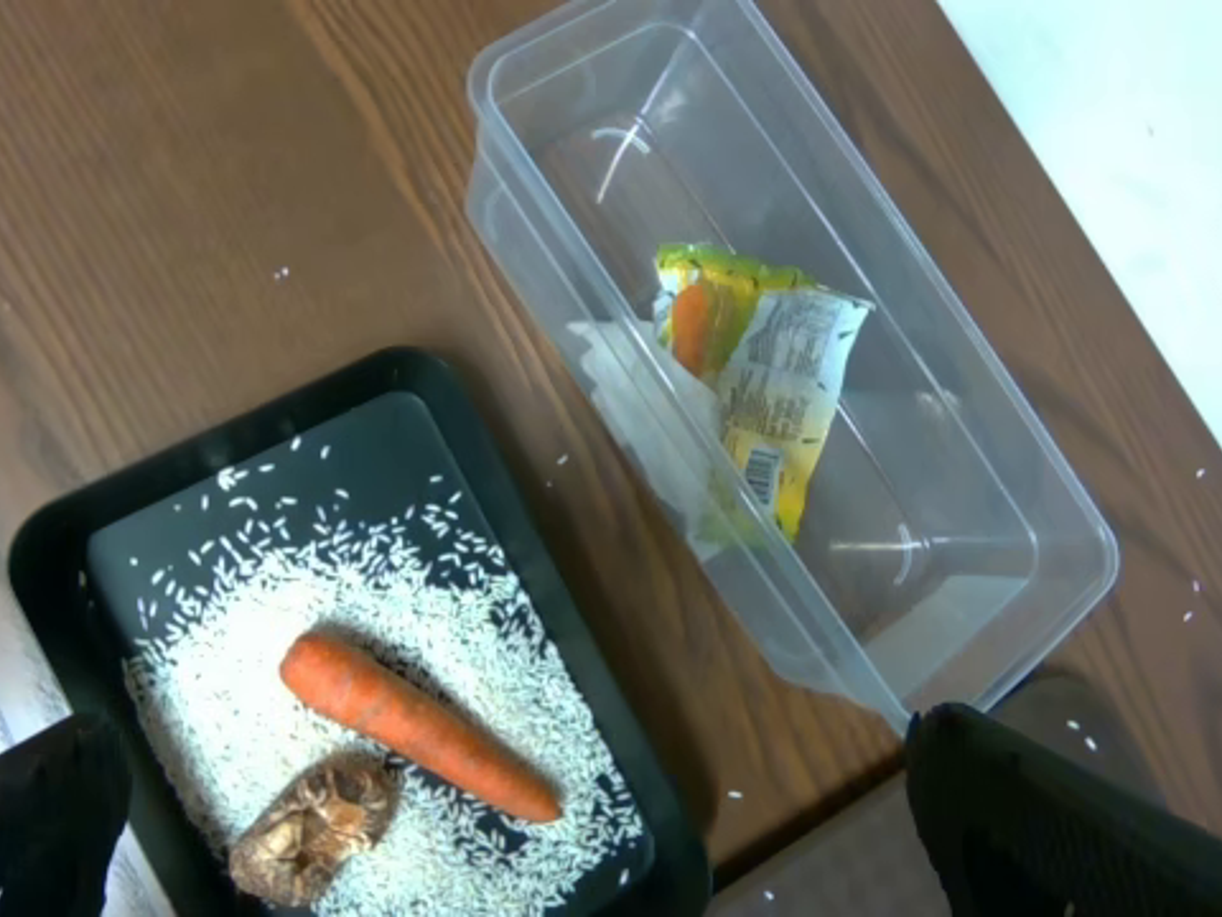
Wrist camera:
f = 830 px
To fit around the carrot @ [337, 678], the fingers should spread 0.024 m.
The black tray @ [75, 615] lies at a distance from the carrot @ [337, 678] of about 0.111 m.
